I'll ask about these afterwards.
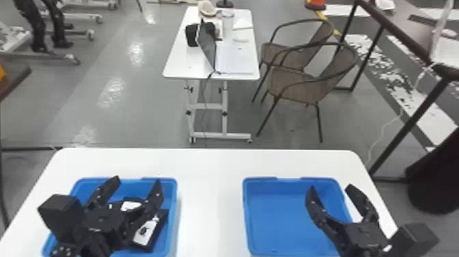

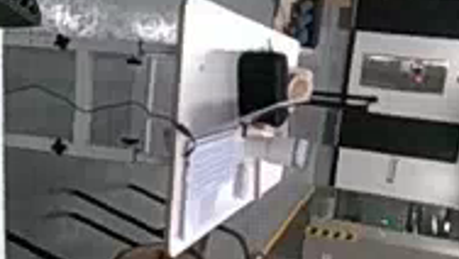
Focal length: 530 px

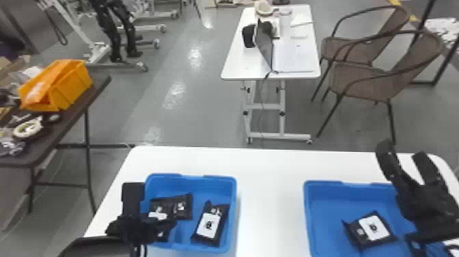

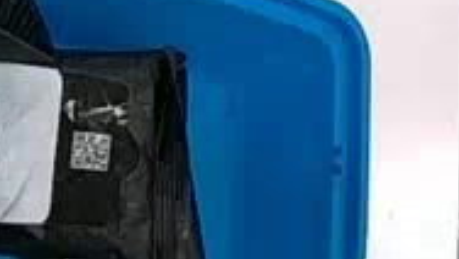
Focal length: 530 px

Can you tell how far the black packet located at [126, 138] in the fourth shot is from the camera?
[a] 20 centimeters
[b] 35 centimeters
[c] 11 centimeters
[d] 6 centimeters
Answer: [a] 20 centimeters
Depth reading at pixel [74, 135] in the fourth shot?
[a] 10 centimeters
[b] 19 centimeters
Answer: [b] 19 centimeters
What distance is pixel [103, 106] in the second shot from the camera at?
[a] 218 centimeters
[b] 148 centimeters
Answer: [a] 218 centimeters
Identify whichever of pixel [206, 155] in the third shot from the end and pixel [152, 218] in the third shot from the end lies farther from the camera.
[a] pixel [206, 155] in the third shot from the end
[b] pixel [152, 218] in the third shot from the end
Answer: [b] pixel [152, 218] in the third shot from the end
